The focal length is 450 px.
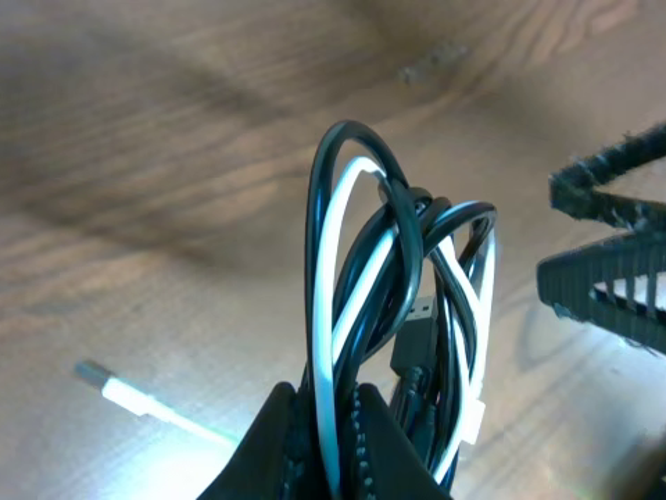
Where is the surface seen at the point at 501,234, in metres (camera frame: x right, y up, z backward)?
(0.145, 0.014, -0.389)

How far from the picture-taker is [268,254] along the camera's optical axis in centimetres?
30.2

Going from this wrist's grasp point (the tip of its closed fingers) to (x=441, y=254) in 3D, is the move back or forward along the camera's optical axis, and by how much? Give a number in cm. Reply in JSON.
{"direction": "forward", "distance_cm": 2.1}

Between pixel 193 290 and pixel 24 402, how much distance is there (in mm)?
104

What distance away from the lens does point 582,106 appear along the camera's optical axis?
0.46 meters

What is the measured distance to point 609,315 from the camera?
126 millimetres

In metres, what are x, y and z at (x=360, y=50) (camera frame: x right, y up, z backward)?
(0.021, 0.158, -0.358)

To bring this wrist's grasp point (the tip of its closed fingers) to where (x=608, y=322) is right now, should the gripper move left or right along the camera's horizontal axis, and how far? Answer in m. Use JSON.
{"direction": "right", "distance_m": 0.080}

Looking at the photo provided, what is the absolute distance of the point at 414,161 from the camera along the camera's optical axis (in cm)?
36.3

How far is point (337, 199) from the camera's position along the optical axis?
106 mm

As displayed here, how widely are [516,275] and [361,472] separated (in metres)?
0.36

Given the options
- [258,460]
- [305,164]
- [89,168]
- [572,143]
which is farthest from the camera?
[572,143]

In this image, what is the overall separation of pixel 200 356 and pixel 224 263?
0.194ft

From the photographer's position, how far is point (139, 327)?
263 millimetres

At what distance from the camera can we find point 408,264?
104 millimetres

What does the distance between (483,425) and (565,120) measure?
0.998 ft

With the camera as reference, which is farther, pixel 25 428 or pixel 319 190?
pixel 25 428

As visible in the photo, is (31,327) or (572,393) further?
(572,393)

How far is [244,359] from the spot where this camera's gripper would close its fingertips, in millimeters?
200

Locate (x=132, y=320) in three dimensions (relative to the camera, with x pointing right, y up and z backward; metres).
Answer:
(-0.117, -0.041, -0.262)

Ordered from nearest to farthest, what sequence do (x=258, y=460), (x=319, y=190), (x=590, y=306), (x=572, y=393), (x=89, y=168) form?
(x=258, y=460) < (x=319, y=190) < (x=590, y=306) < (x=89, y=168) < (x=572, y=393)

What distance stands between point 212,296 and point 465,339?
0.18 m

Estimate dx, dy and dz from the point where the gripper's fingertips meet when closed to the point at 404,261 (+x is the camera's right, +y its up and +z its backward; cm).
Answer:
(1.8, 3.1, -1.0)

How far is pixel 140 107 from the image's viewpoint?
0.28m

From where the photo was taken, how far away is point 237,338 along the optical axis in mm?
285

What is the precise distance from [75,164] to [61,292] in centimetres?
7.5
